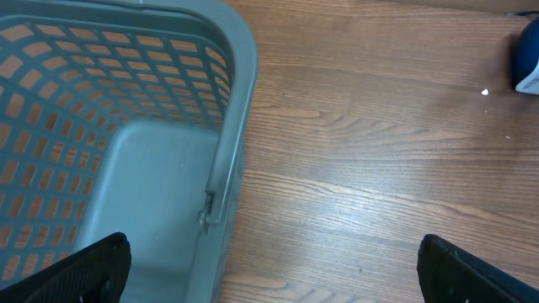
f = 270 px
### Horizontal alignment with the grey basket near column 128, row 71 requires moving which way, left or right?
left

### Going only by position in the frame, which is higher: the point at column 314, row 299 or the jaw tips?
the jaw tips

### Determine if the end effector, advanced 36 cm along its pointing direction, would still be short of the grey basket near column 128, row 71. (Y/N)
N

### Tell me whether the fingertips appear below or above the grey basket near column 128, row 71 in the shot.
below

